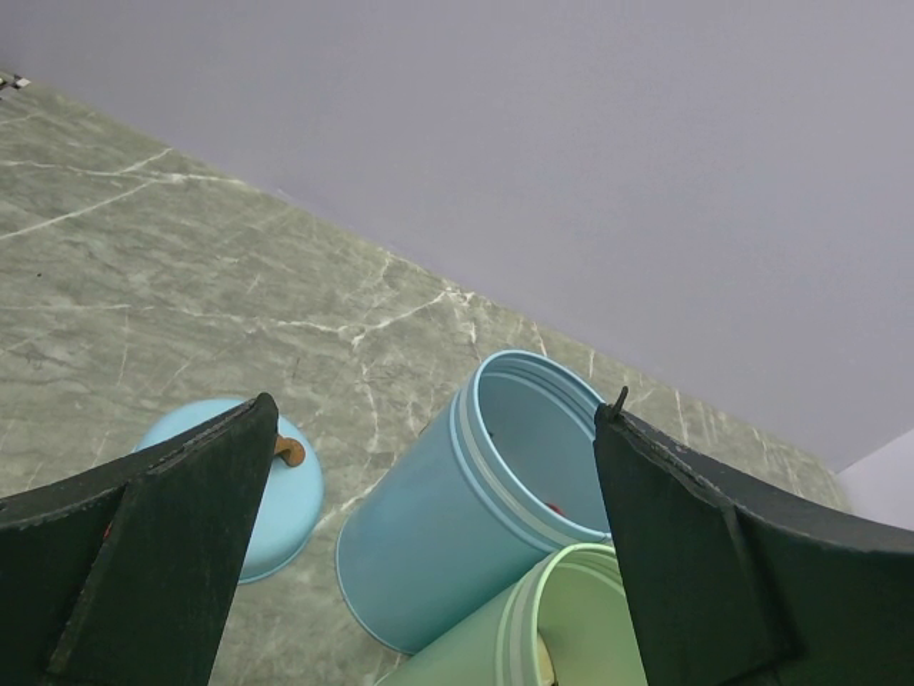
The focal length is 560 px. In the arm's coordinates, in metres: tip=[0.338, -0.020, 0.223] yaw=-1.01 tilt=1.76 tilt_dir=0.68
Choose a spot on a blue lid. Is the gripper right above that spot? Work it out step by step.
Blue lid: at (293, 493)
Going straight down, the gripper lands at: (211, 685)
Offset right in the picture ≈ 0.006 m
Offset up in the picture ≈ 0.096 m
Picture right, in the arm's axes = (cos(yaw), sin(yaw)) = (cos(-1.01), sin(-1.01)) = (0.532, -0.847)
Picture up, in the arm's axes = (-sin(yaw), cos(yaw)) = (0.847, 0.532)
Move = offset right · picture right + offset up · picture up = 0.006 · (0.532, -0.847) + 0.096 · (0.847, 0.532) = (0.085, 0.046) m
Goal = tip + move = (0.338, -0.020) + (0.085, 0.046) = (0.423, 0.026) m
Distance to move = √(0.085² + 0.046²) = 0.097 m
Lined up (within 0.02 m)? 0.097 ≥ 0.02, so no
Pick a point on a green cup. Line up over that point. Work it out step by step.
Green cup: at (569, 599)
Going straight down, the gripper lands at: (211, 685)
Offset right in the picture ≈ 0.126 m
Offset up in the picture ≈ 0.027 m
Picture right, in the arm's axes = (cos(yaw), sin(yaw)) = (cos(-1.01), sin(-1.01)) = (0.532, -0.847)
Picture up, in the arm's axes = (-sin(yaw), cos(yaw)) = (0.847, 0.532)
Move = offset right · picture right + offset up · picture up = 0.126 · (0.532, -0.847) + 0.027 · (0.847, 0.532) = (0.090, -0.092) m
Goal = tip + move = (0.338, -0.020) + (0.090, -0.092) = (0.428, -0.112) m
Distance to move = √(0.090² + (-0.092)²) = 0.129 m
Lined up to begin with (within 0.02 m)? 0.129 ≥ 0.02, so no
